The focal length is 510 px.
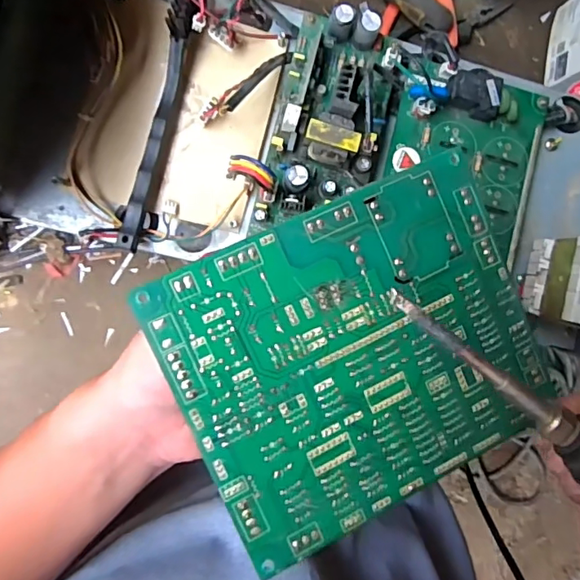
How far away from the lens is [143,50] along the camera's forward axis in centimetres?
33.6

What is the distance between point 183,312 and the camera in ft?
0.621

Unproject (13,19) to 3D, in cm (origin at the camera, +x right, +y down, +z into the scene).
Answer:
(-12.6, -12.6, 23.6)

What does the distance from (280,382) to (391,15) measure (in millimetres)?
478

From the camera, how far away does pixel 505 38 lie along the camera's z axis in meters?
0.538

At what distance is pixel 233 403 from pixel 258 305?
3.7 centimetres

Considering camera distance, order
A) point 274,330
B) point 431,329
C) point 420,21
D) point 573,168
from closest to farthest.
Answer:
point 431,329, point 274,330, point 573,168, point 420,21

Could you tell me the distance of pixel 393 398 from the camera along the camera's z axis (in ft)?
0.698

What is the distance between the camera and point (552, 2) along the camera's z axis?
21.35 inches

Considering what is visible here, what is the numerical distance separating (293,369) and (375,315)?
39mm

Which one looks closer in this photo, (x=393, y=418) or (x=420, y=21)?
(x=393, y=418)

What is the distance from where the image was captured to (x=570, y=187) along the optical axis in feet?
1.249

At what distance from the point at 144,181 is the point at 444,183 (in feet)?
0.669

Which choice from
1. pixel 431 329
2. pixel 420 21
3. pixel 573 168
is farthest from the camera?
pixel 420 21

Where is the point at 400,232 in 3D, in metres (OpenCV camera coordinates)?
(0.045, -0.024, 0.204)

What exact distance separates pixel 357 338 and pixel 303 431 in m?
0.041

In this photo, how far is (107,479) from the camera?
0.237 metres

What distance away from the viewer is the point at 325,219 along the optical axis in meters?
0.197

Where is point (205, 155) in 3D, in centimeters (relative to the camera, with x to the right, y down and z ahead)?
(-5.6, -9.2, 34.5)

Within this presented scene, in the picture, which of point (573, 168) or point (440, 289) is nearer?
point (440, 289)

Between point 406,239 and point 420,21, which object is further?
point 420,21

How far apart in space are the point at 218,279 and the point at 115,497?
0.393 feet

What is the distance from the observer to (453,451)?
219 millimetres
